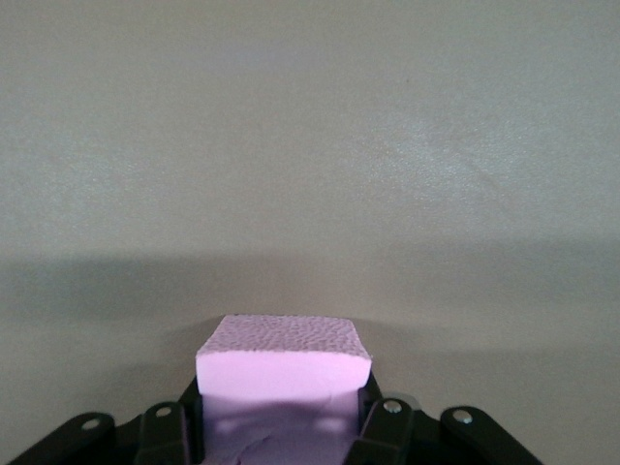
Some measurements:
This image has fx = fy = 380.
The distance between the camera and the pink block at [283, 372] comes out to 12.3cm.
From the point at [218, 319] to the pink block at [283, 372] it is 6.9cm.
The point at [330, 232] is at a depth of 18.1cm.
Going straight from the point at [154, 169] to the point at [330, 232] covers 9.0cm.
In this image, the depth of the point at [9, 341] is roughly 18.1cm.
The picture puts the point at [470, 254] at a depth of 18.3cm.
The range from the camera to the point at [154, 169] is 17.9cm.
